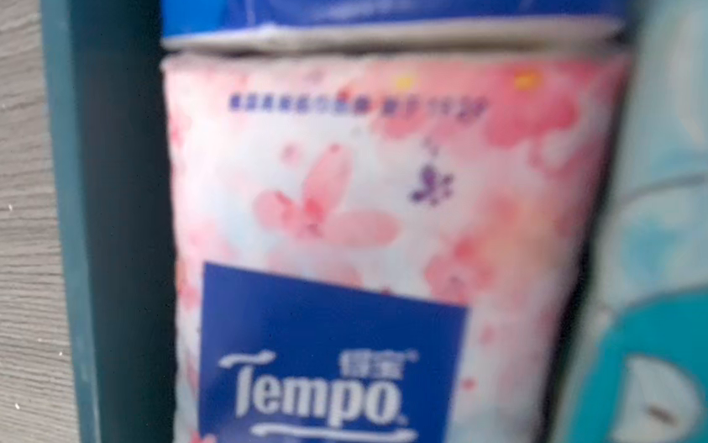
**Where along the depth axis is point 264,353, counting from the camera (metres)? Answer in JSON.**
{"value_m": 0.07}

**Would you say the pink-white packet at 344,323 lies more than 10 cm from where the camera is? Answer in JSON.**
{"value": false}

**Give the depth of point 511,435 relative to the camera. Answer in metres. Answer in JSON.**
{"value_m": 0.07}

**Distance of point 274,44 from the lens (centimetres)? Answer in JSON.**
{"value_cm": 7}

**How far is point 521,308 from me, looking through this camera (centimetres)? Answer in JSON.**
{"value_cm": 7}

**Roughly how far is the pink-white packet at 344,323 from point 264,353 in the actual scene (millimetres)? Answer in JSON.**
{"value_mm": 12}

